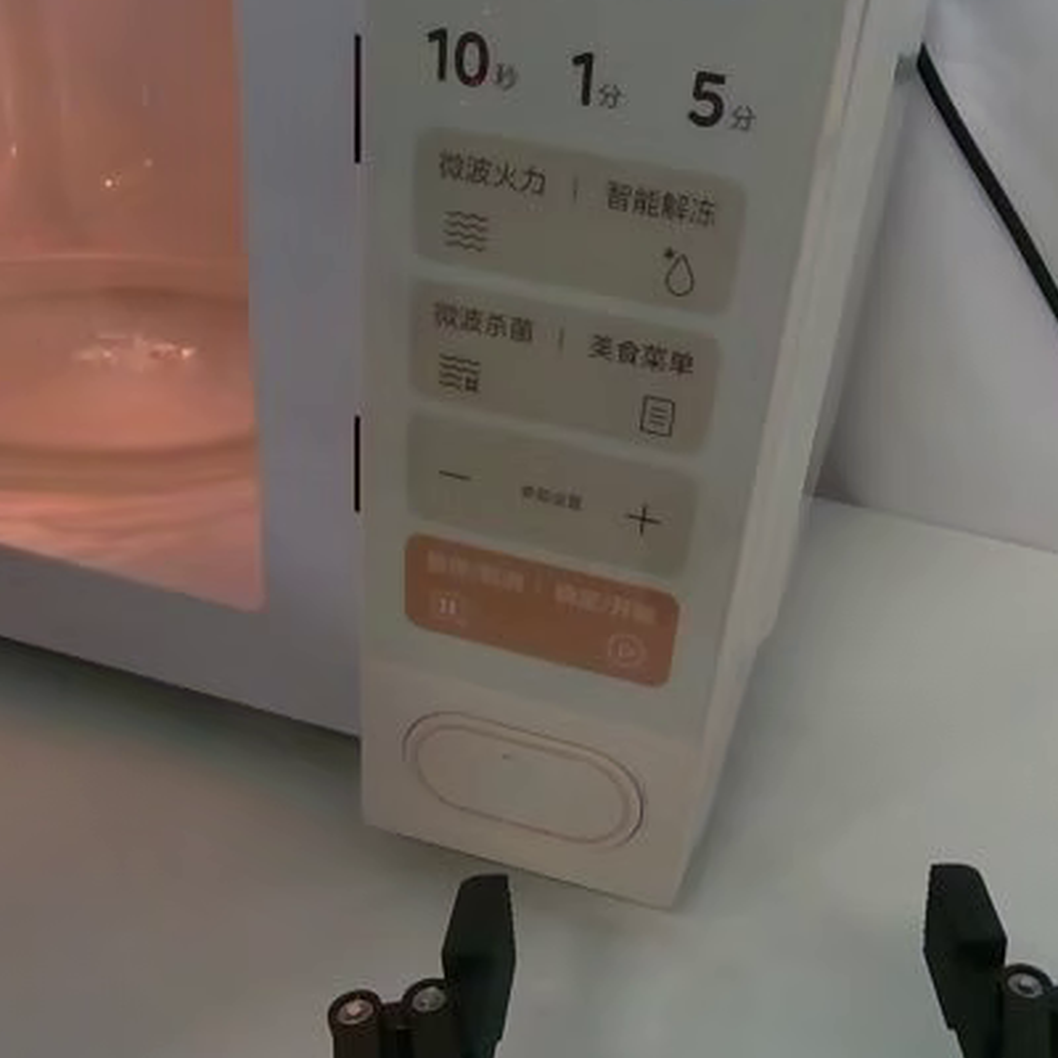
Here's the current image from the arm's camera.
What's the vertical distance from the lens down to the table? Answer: 20.4 cm
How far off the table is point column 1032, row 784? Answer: 0.0 cm
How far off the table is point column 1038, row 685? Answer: 0.0 cm
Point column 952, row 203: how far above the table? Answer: 14.7 cm
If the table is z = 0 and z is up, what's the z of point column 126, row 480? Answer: 4.8 cm
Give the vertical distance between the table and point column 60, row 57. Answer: 14.8 cm
